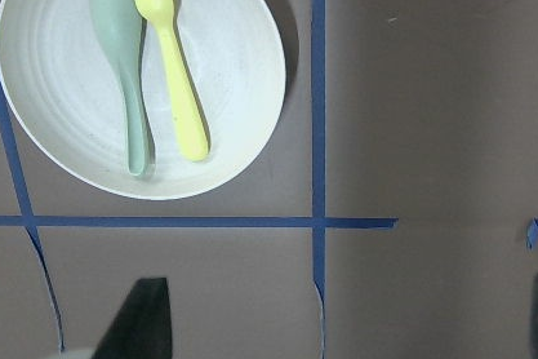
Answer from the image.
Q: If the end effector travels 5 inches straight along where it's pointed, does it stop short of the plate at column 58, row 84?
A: Yes.
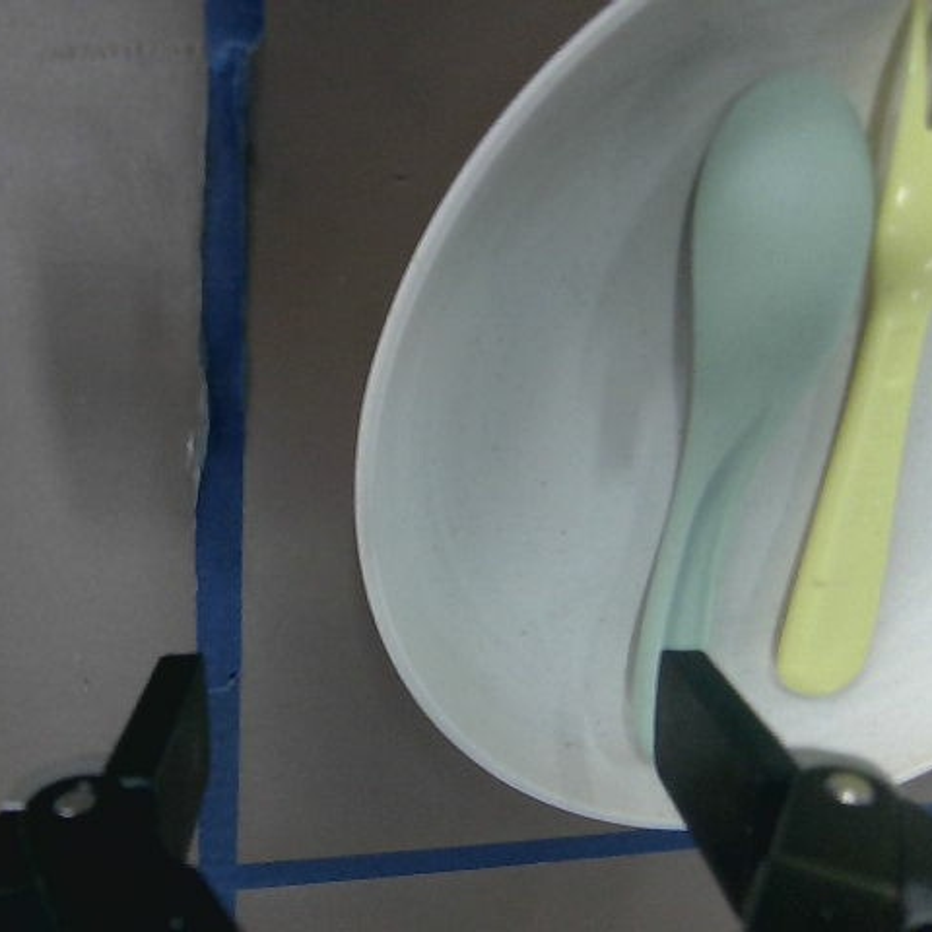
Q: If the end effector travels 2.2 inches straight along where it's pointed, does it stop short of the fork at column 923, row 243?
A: No.
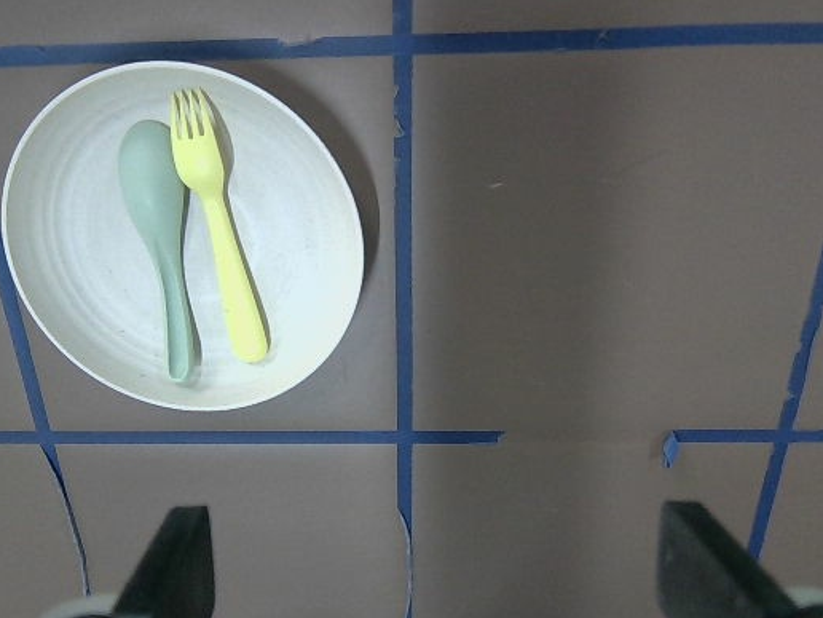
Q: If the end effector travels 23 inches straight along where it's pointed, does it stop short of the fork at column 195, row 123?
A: No.
